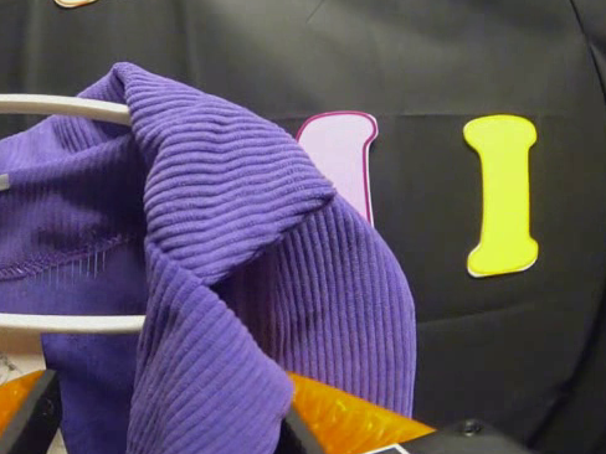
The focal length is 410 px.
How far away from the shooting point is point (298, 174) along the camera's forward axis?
11.4 centimetres

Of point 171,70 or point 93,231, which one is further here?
point 171,70

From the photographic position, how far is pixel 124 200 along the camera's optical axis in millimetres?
122

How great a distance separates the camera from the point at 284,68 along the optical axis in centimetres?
56.5

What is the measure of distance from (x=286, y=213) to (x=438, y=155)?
532 millimetres

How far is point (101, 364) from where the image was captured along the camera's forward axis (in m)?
0.123

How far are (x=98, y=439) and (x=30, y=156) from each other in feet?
0.443

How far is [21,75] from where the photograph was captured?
529 mm

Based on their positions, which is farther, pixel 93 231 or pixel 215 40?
pixel 215 40

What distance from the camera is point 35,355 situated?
11.5cm

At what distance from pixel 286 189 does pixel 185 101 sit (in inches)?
1.71

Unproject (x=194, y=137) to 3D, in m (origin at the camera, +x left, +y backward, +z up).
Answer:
(0.029, -0.102, 0.028)

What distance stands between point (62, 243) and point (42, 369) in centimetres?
5.7

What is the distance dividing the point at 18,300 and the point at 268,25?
1.973ft

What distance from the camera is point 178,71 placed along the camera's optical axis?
1.816ft

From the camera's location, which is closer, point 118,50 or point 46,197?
point 46,197

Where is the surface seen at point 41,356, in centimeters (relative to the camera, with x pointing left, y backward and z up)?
(9.0, -11.6, -5.8)

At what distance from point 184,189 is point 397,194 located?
51.0cm

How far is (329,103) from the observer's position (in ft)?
1.870

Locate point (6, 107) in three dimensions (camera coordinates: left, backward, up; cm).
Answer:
(9.6, -10.0, 4.6)

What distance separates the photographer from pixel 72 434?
0.402ft
